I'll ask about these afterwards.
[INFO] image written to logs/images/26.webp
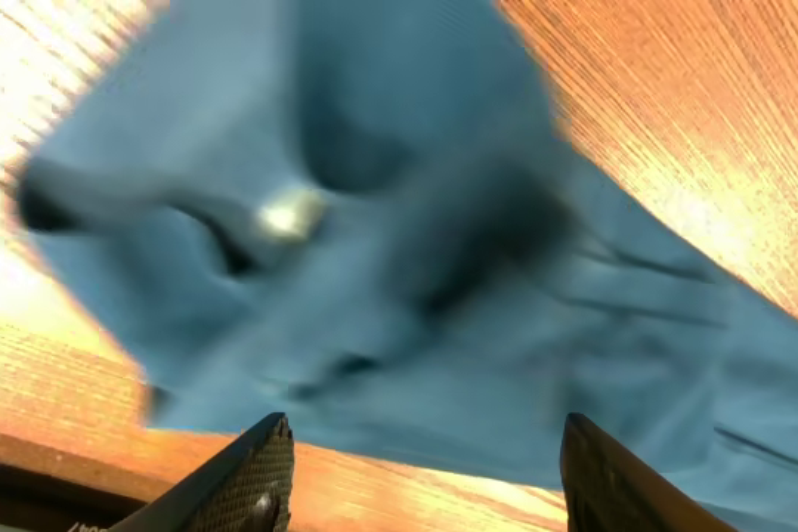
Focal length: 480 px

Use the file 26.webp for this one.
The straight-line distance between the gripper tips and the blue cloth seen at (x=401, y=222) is 0.11 meters.
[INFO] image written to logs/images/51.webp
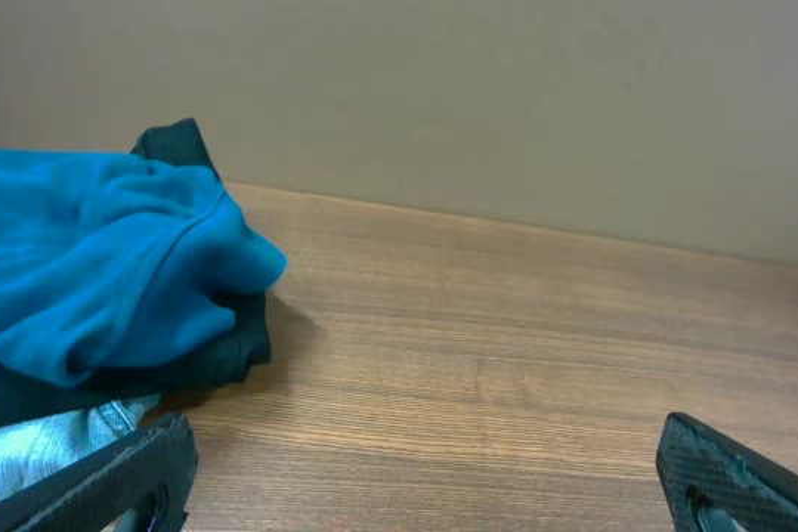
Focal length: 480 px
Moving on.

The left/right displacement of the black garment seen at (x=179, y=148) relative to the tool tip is 0.20 meters to the left.
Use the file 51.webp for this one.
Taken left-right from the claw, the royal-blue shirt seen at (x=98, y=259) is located 0.17 meters to the left.
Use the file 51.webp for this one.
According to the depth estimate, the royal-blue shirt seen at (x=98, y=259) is 0.25 meters from the camera.
